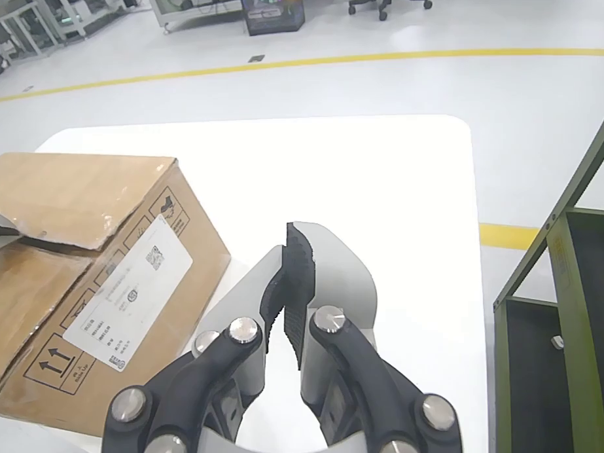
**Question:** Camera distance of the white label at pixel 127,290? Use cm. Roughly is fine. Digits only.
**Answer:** 28

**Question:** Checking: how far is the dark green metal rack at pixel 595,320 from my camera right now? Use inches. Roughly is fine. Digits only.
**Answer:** 17

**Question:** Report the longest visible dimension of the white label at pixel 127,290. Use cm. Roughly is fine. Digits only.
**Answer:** 13

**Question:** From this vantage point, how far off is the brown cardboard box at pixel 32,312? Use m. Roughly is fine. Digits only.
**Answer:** 0.22

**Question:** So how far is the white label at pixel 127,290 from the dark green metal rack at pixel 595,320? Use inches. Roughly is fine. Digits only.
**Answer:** 25

